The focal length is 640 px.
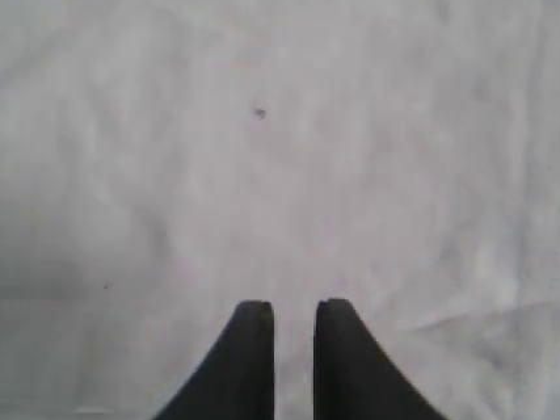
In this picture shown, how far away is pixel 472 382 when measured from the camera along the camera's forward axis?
0.548 feet

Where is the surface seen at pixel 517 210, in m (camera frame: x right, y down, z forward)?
(0.061, 0.000, 0.166)

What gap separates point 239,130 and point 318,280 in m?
0.045

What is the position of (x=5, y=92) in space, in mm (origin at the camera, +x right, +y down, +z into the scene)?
(-76, -32, 179)

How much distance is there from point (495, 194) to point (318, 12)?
6.7 cm

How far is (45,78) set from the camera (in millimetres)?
178

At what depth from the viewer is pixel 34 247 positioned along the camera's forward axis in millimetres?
180

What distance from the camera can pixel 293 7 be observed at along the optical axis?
0.174 metres

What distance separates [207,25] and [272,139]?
0.120ft

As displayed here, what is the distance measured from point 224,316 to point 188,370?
0.017 meters

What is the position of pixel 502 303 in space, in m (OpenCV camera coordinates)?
(0.057, 0.024, 0.166)

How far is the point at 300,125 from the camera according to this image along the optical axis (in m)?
0.173

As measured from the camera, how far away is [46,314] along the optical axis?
0.180 m

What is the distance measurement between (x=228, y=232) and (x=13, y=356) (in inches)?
2.66

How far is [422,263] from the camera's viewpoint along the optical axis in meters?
0.169

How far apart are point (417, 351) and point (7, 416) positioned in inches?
4.40

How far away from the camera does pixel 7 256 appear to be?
181 millimetres

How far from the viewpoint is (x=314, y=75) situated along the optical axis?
173 mm
